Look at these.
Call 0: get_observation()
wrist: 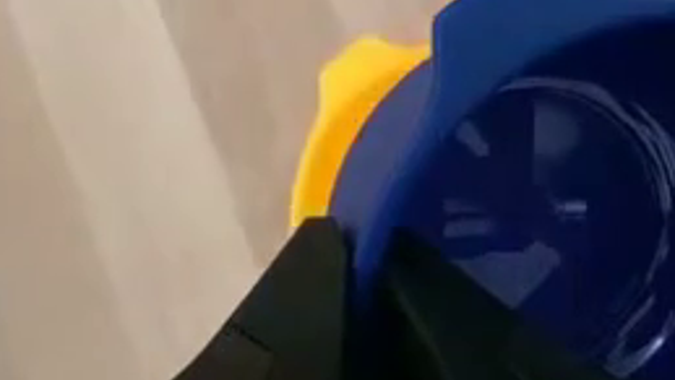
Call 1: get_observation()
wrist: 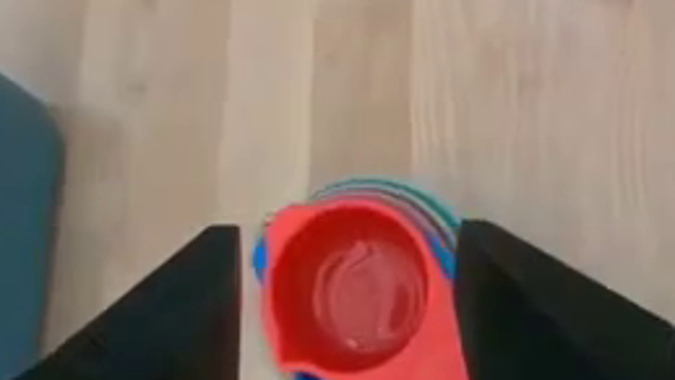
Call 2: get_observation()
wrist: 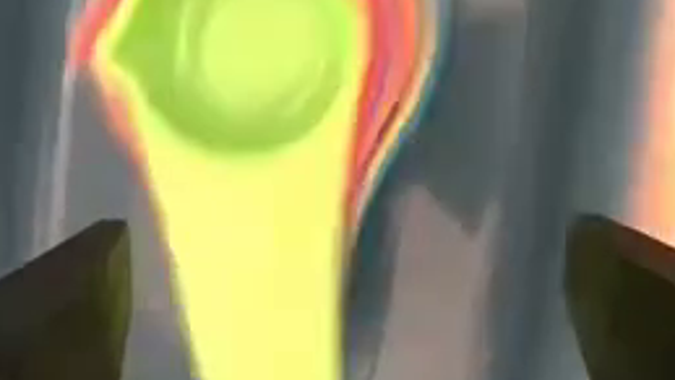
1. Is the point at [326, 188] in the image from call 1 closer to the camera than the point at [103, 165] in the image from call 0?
Nope.
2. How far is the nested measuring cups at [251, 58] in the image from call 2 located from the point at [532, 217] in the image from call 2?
10.5 cm.
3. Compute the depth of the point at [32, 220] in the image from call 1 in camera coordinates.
40.7 cm.
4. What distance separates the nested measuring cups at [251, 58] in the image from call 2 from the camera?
16.3 cm.
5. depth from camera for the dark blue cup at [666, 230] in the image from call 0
14.1 cm.
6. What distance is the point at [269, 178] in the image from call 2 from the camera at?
16.5 cm.
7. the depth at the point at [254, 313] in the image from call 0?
8.0 cm.
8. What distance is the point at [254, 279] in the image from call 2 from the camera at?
17.0 cm.
